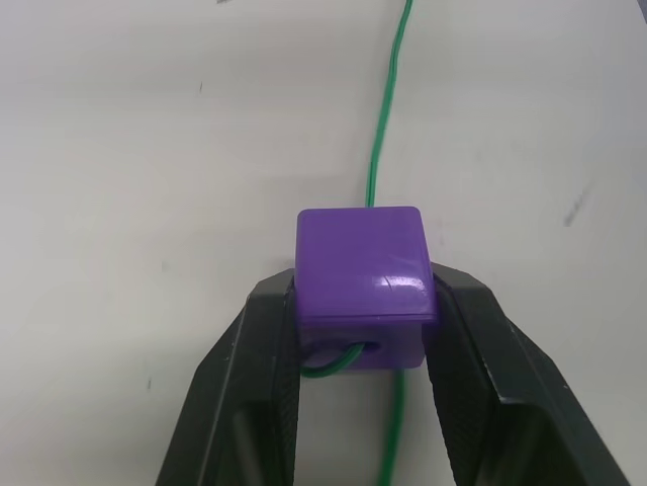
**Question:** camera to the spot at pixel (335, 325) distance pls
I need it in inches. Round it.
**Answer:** 3 inches

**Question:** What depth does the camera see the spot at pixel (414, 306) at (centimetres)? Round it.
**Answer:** 8 centimetres

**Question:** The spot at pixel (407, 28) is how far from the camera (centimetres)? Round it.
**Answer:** 16 centimetres

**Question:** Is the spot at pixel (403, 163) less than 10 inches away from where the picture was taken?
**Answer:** Yep

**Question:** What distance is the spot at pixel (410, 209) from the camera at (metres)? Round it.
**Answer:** 0.09 metres

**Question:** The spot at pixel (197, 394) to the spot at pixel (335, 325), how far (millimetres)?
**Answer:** 28 millimetres

